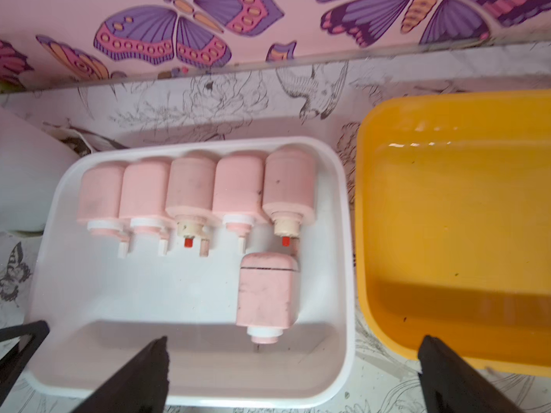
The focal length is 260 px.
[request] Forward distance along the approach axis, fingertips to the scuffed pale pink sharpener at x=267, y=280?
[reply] 13.8 centimetres
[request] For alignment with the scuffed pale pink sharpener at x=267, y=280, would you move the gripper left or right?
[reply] left
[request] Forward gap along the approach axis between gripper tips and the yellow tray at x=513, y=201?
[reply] 21.9 centimetres
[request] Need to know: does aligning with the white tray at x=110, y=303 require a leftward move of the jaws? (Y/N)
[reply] Y
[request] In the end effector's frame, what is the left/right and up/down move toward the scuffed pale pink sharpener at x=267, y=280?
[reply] left by 2.8 centimetres, down by 8.9 centimetres
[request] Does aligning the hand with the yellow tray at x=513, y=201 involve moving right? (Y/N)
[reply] Y
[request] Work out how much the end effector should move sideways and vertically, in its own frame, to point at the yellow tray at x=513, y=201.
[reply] right by 25.9 centimetres, down by 4.6 centimetres
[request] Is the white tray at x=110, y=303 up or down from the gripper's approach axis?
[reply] down
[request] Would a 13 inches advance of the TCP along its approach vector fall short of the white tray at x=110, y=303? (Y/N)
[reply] N
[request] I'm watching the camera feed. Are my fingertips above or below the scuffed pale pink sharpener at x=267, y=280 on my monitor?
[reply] below
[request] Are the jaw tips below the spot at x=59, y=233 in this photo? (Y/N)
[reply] Y
